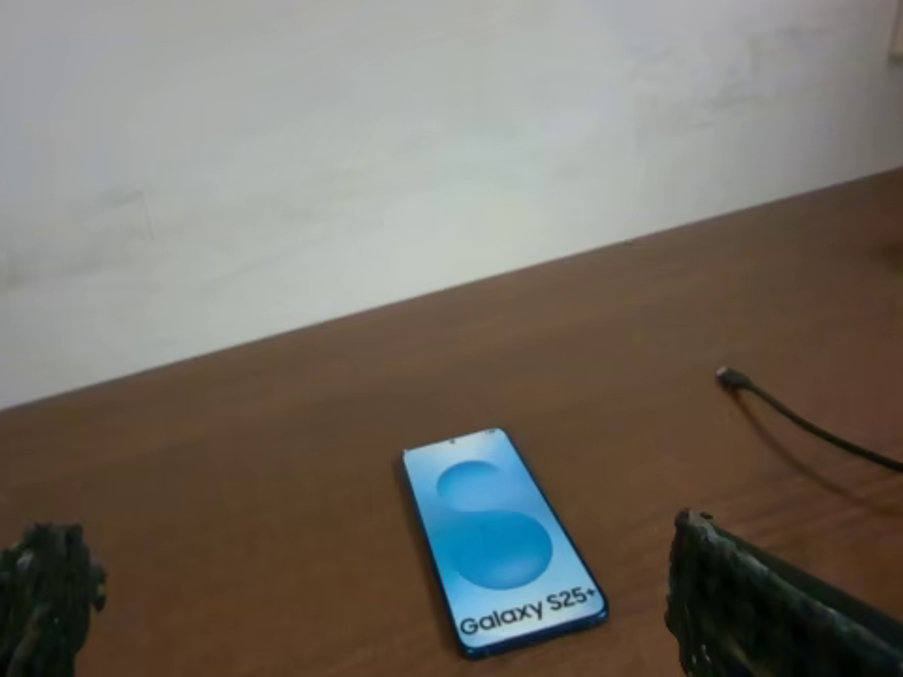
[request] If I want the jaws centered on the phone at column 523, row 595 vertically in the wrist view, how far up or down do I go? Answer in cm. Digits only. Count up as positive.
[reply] -17.9
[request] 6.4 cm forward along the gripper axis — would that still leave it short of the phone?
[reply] yes
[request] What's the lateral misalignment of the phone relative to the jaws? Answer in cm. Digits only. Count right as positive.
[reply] +7.0
